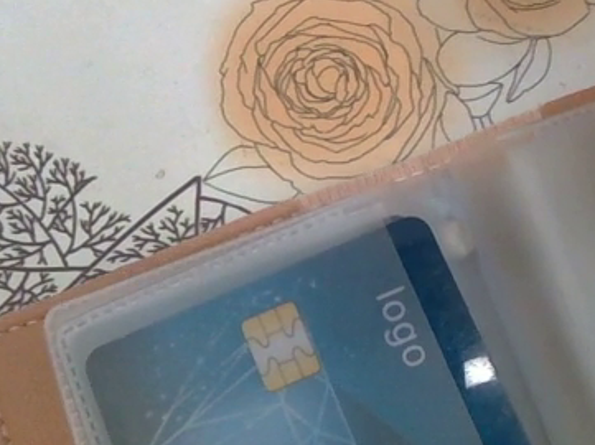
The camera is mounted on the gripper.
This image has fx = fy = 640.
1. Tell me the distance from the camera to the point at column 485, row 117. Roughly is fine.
11cm
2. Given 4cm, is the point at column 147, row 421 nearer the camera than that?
no
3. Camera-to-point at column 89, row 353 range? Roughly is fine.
9cm
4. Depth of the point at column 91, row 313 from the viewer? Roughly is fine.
10cm
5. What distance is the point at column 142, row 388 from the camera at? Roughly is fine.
9cm
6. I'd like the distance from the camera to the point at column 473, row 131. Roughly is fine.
11cm
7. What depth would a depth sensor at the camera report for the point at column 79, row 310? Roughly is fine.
10cm
